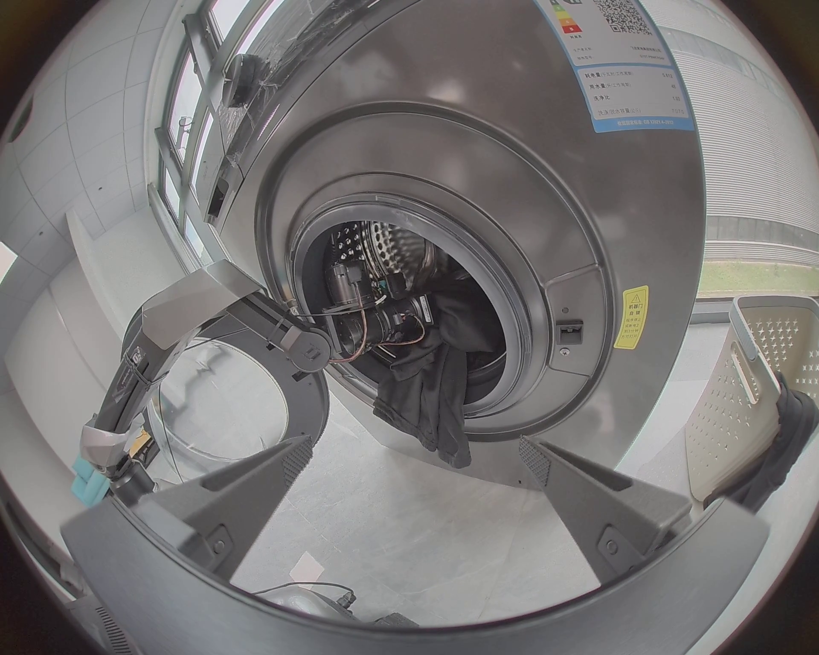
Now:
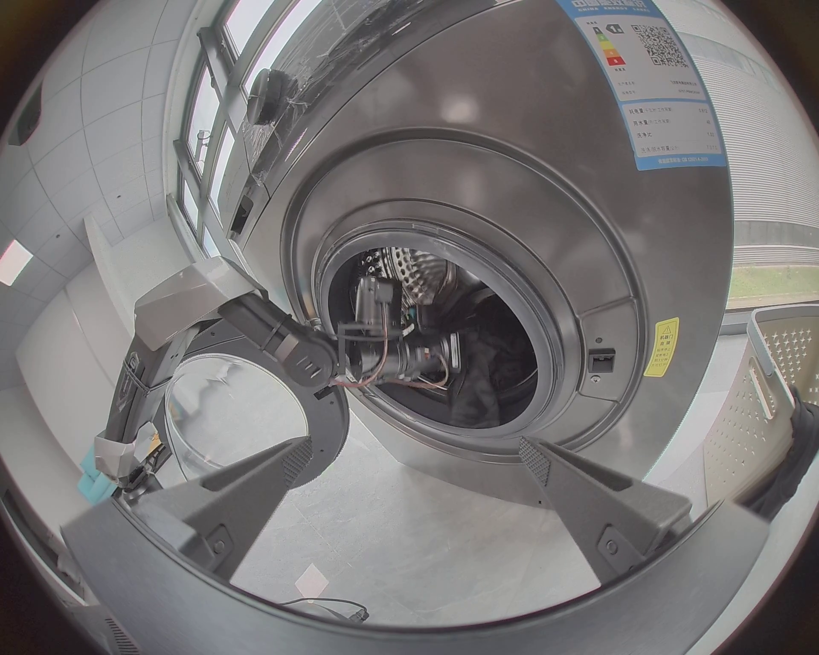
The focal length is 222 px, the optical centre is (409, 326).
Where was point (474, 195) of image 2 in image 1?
[439, 167]
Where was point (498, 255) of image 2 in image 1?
[461, 225]
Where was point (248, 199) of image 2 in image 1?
[223, 181]
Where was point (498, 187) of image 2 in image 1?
[458, 157]
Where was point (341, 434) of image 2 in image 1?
[322, 417]
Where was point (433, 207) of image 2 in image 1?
[398, 180]
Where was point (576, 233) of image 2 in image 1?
[537, 201]
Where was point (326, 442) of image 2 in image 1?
[307, 426]
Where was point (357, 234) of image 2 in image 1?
[325, 209]
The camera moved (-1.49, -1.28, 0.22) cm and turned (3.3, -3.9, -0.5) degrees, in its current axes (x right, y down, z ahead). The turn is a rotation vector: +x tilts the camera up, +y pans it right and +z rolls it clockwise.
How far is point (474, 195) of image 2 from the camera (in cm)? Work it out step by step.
Same point in image 1: (439, 167)
Lens distortion: too large to triangulate
Depth by eye ≈ 12.8 cm
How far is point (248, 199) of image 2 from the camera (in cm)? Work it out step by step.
Same point in image 1: (223, 181)
Lens distortion: too large to triangulate
Depth by eye ≈ 22.9 cm
